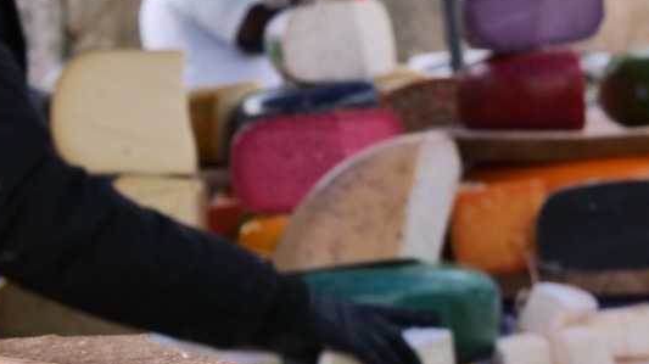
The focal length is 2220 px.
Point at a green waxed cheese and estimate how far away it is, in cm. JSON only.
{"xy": [424, 291], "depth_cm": 264.3}
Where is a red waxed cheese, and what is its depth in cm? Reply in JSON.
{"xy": [300, 152], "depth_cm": 313.7}
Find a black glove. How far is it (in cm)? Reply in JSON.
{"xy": [358, 336], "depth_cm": 233.4}
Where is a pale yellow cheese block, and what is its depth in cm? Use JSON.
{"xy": [376, 206], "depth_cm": 277.1}
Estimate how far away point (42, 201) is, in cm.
216.6
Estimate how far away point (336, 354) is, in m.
2.341
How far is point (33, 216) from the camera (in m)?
2.167
